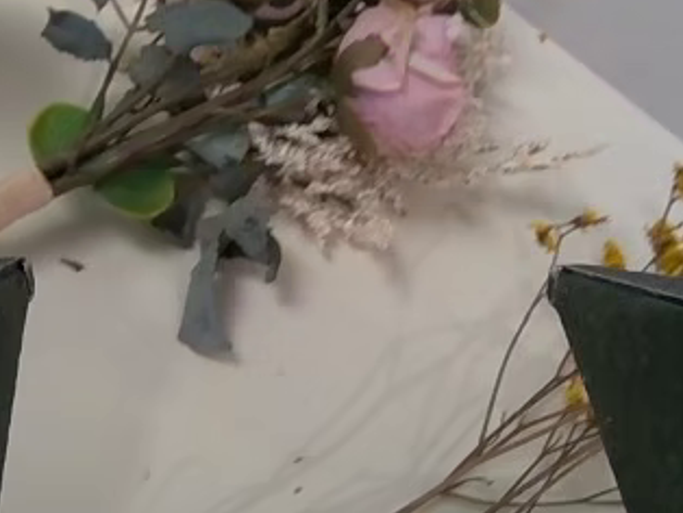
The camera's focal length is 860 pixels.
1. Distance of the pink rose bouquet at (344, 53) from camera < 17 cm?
no
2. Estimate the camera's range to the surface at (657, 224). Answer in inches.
13.5 in
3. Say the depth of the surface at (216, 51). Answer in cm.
25.5 cm
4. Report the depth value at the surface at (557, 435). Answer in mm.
273 mm
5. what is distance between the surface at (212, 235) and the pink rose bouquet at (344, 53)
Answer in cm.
7.0 cm
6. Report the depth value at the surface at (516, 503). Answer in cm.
25.5 cm
